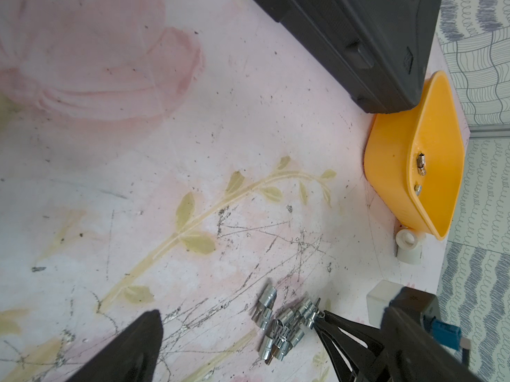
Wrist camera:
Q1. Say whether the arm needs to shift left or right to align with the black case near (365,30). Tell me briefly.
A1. That's right.

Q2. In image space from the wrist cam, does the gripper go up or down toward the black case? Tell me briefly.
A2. Head up to aim at the black case.

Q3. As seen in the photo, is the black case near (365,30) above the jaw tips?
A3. Yes.

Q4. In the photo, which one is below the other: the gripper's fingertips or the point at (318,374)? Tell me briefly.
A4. In the photo, the point at (318,374) is below the gripper's fingertips.

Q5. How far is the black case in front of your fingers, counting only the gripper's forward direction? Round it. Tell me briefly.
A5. Roughly 16 cm.

